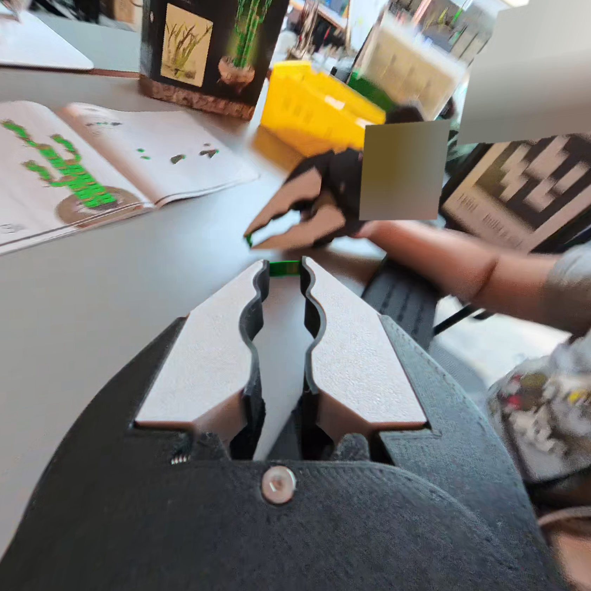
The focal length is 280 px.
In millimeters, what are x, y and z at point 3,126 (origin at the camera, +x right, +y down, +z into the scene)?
(-281, -163, 258)

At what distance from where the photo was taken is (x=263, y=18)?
0.424 metres

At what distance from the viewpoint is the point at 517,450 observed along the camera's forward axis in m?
0.253

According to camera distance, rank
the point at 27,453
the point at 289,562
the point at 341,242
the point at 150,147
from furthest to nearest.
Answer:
the point at 341,242, the point at 150,147, the point at 27,453, the point at 289,562

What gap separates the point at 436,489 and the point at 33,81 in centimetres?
53.0

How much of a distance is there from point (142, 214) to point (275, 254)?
0.491 feet

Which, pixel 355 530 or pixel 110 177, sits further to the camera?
pixel 110 177

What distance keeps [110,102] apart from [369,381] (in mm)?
496

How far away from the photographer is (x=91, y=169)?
275mm

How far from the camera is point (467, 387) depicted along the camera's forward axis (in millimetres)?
938

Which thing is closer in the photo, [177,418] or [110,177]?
[177,418]

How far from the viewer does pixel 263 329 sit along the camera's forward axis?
0.270 meters

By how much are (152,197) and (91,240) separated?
0.282ft

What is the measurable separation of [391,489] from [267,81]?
37.15 inches

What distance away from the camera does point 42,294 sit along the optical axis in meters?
0.197

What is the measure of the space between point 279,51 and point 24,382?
46.96 inches

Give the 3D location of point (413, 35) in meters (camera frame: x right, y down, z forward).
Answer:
(0.279, -0.622, 0.664)

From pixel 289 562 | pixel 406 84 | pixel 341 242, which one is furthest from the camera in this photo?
pixel 406 84

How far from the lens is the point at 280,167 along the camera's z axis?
48.7cm

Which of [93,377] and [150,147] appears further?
[150,147]

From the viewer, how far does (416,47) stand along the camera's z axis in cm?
67.0

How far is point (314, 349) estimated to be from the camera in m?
0.084

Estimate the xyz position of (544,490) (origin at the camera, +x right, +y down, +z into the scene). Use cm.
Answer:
(18.9, 14.8, 22.8)
